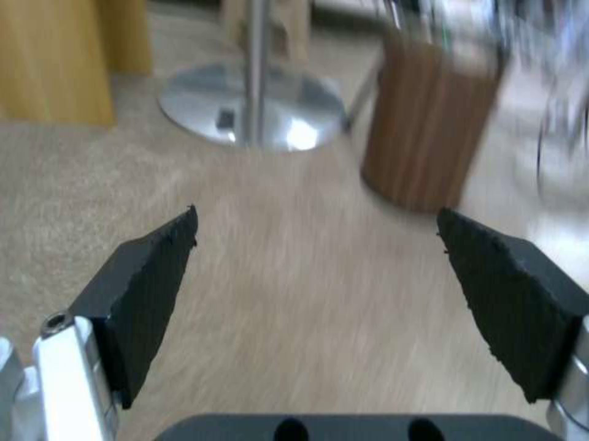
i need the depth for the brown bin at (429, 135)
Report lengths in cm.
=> ~50.5 centimetres
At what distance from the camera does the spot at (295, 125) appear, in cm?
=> ~73.1 centimetres
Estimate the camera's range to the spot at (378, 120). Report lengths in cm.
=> ~56.1 centimetres
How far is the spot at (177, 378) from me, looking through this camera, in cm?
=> ~31.9 centimetres
